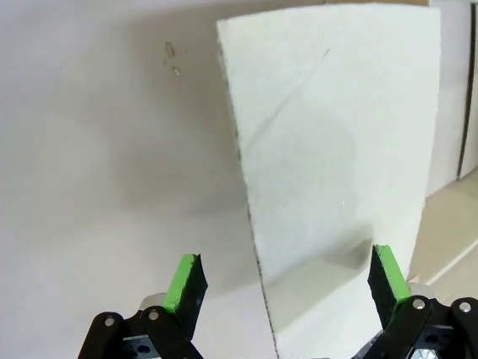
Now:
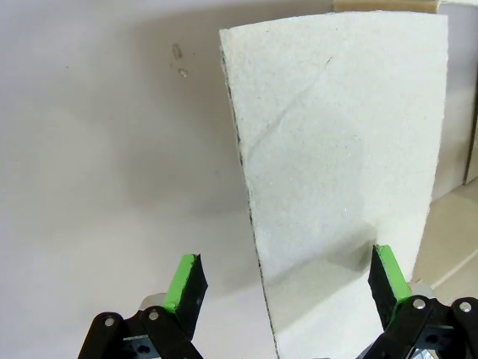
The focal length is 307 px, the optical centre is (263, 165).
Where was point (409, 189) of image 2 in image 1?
[404, 182]
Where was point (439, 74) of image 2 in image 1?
[432, 67]
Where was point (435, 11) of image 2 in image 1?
[428, 4]
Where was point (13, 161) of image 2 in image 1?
[7, 163]
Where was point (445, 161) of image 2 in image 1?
[439, 156]
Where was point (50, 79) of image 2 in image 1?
[43, 79]
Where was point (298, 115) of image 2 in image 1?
[293, 109]
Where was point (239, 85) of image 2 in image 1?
[235, 80]
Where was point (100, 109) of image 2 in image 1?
[93, 109]
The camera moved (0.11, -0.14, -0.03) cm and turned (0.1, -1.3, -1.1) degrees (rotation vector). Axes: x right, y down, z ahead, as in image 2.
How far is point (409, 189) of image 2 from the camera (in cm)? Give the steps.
Same point in image 1: (404, 182)
Lens distortion: too large to triangulate
Estimated depth: about 14.1 cm
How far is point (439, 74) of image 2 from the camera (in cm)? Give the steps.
Same point in image 1: (432, 67)
Lens distortion: too large to triangulate
Estimated depth: about 12.3 cm
